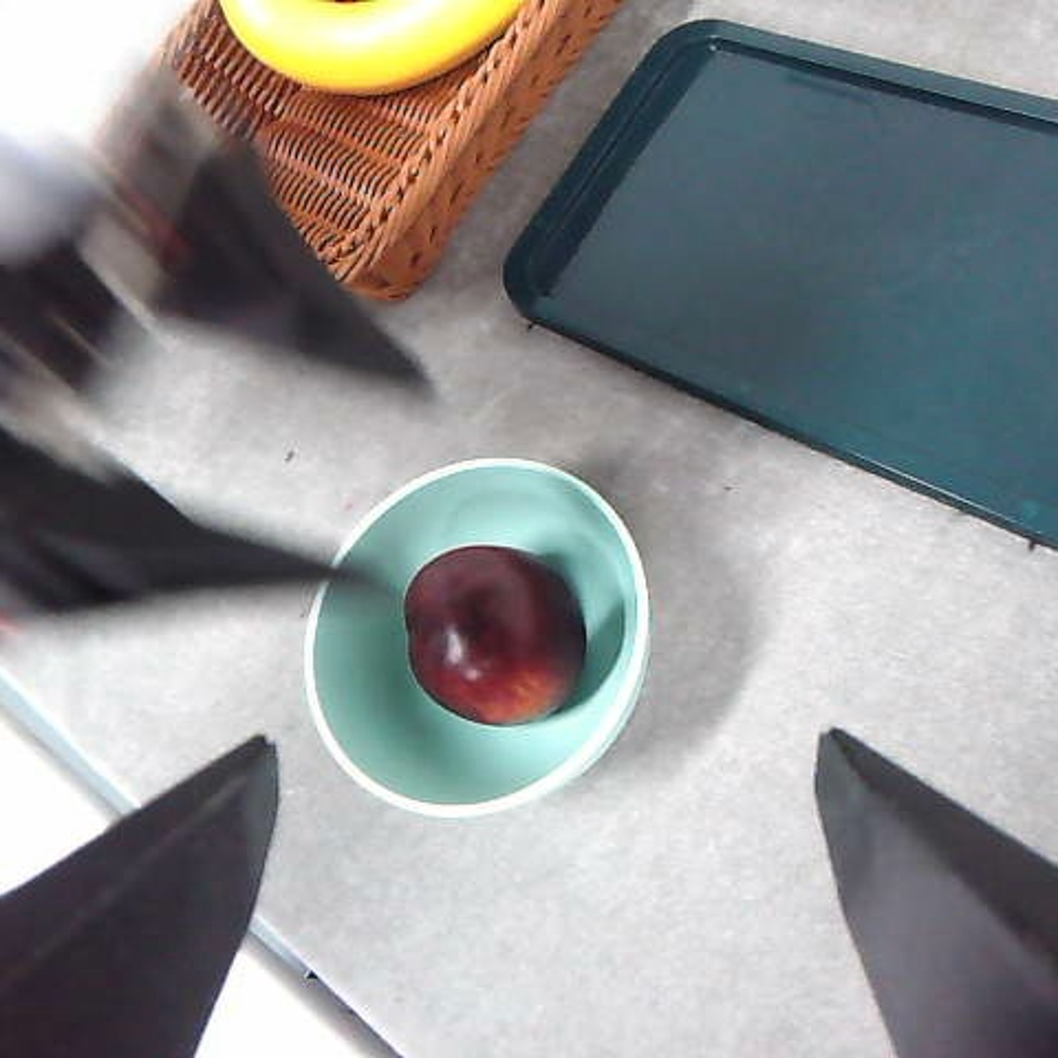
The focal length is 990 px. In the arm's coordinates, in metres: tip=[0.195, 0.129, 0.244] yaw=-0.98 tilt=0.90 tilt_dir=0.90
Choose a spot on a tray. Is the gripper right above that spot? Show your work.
Tray: at (907, 263)
Going straight down, the gripper lands at: (800, 927)
Gap right in the image ~ 0.067 m
Gap up in the image ~ 0.232 m
Image right, in the arm's axes = (cos(yaw), sin(yaw)) = (cos(-0.98), sin(-0.98)) = (0.557, -0.830)
Image up, in the arm's axes = (-sin(yaw), cos(yaw)) = (0.830, 0.557)
Move = gap right * image right + gap up * image up = 0.067 * (0.557, -0.830) + 0.232 * (0.830, 0.557) = (0.230, 0.074) m
Target = tip + move = (0.195, 0.129) + (0.230, 0.074) = (0.425, 0.203) m
Distance to move = sqrt(0.230**2 + 0.074**2) = 0.242 m
Lined up (within 0.02 m)? 0.242 >= 0.02, so no
